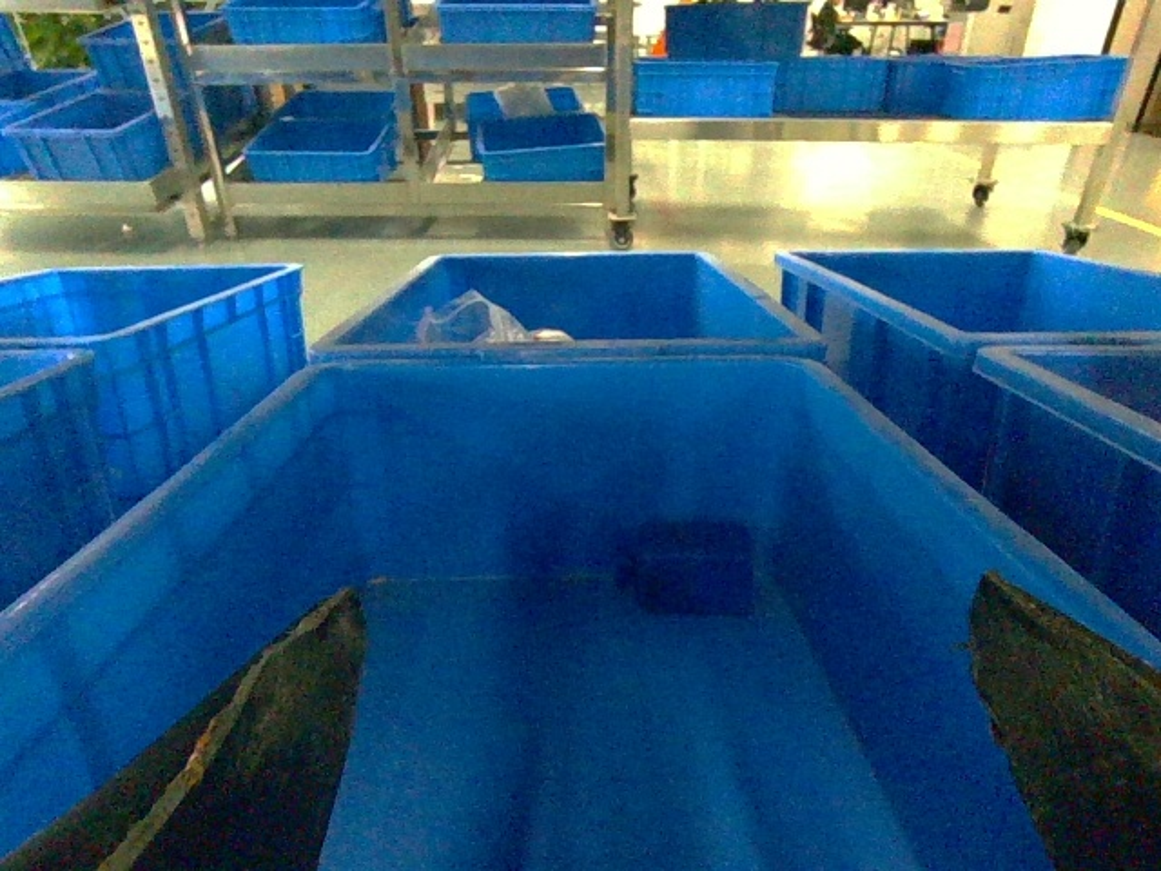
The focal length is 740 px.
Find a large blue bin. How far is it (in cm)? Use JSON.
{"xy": [614, 325], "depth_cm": 92.5}
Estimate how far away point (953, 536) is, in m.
0.274
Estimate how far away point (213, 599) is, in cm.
30.1
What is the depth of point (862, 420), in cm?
36.0
